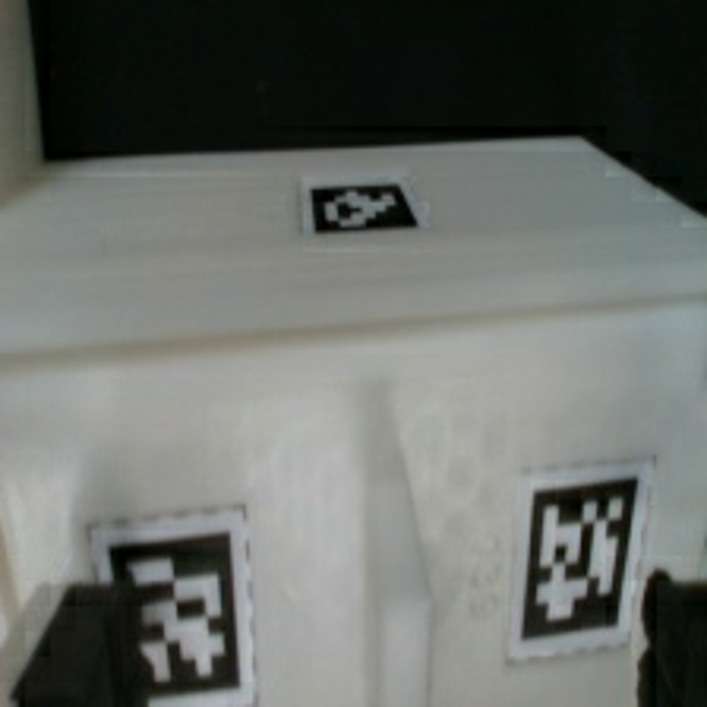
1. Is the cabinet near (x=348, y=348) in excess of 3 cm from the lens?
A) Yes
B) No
A)
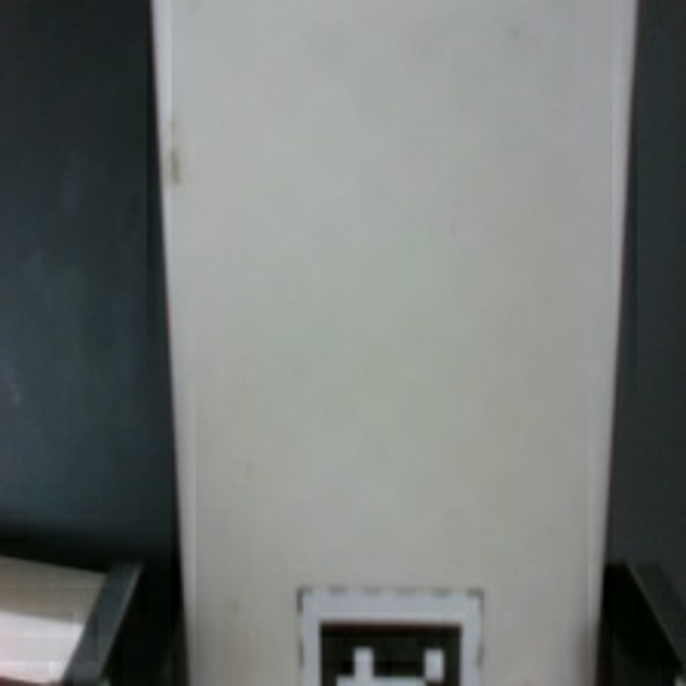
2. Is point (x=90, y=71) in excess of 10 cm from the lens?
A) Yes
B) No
A)
